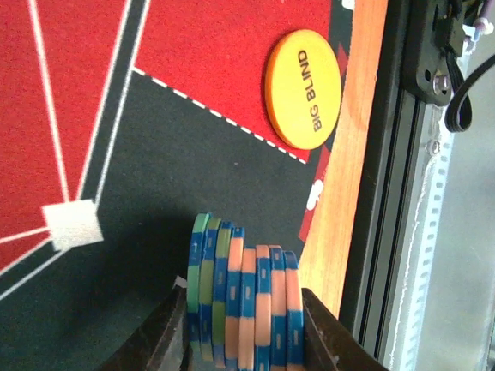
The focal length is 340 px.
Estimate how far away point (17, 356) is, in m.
0.08
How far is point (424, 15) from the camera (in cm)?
19.7
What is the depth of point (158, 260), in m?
0.11
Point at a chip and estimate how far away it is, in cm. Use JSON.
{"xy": [302, 83], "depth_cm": 13.7}
